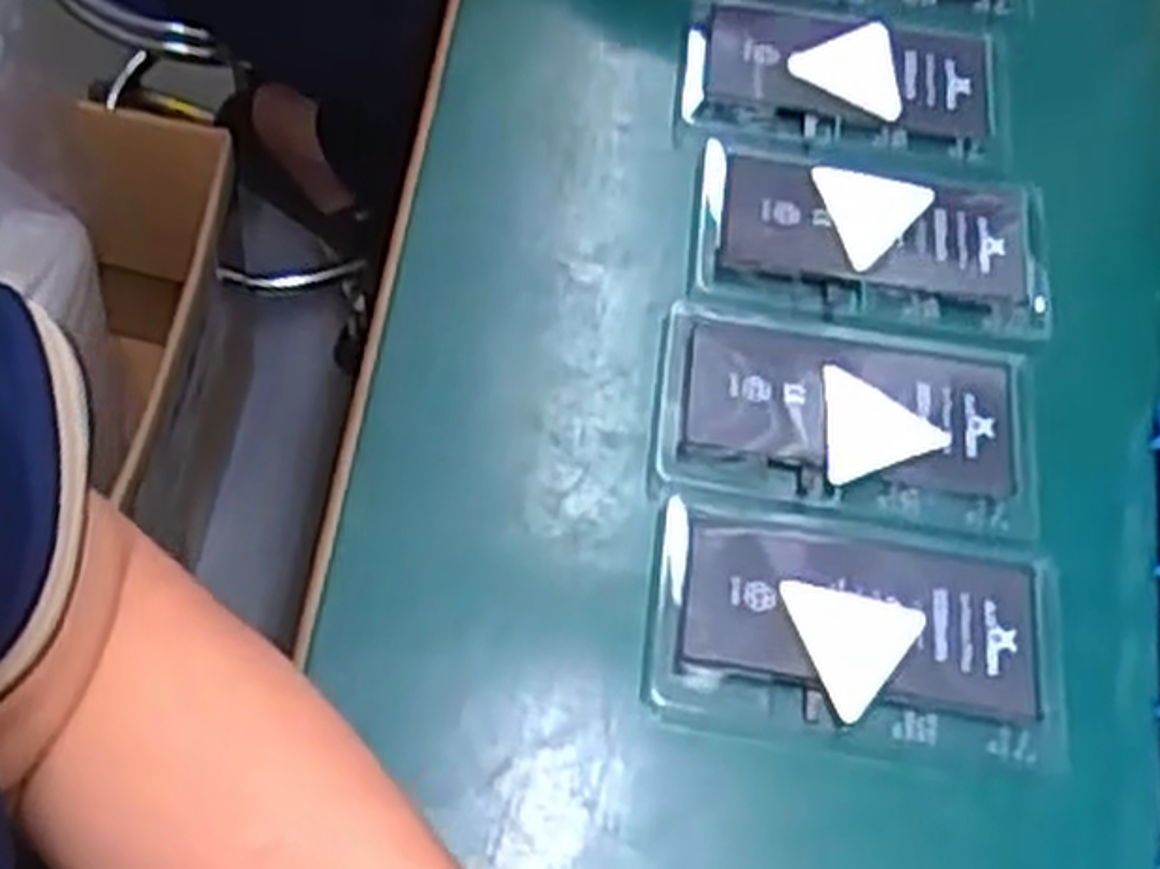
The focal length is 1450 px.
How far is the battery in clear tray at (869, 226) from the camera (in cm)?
53.8
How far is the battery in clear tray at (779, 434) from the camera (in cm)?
50.1
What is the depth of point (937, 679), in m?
0.459
